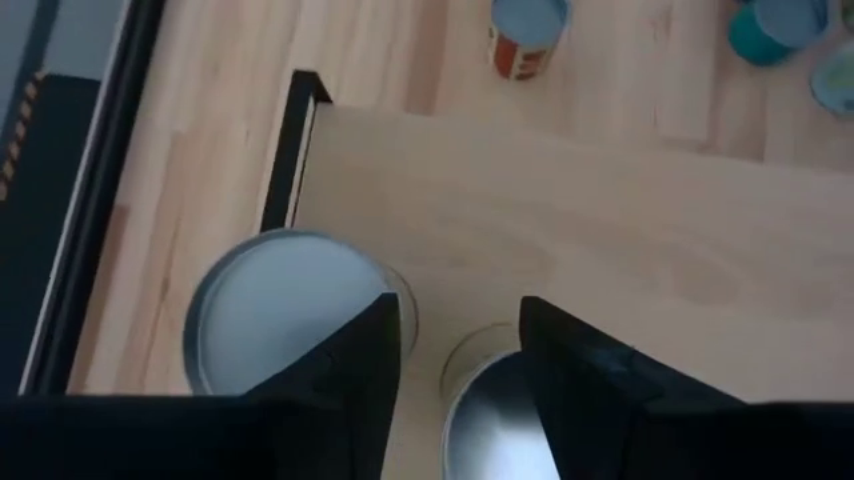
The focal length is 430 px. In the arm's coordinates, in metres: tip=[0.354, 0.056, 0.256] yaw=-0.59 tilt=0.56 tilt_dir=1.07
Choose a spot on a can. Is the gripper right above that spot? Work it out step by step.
Can: at (517, 34)
Where the gripper would land: (462, 326)
Error right in the image ≈ 0.048 m
Error up in the image ≈ 0.230 m
Image right, in the arm's axes = (cos(yaw), sin(yaw)) = (cos(-0.59), sin(-0.59)) = (0.831, -0.556)
Image up, in the arm's axes = (-sin(yaw), cos(yaw)) = (0.556, 0.831)
Move = error right × image right + error up × image up = 0.048 × (0.831, -0.556) + 0.230 × (0.556, 0.831) = (0.168, 0.164) m
Goal = tip + move = (0.354, 0.056) + (0.168, 0.164) = (0.522, 0.220) m
Distance to move = √(0.168² + 0.164²) = 0.235 m
Lined up (within 0.02 m)? 0.235 ≥ 0.02, so no
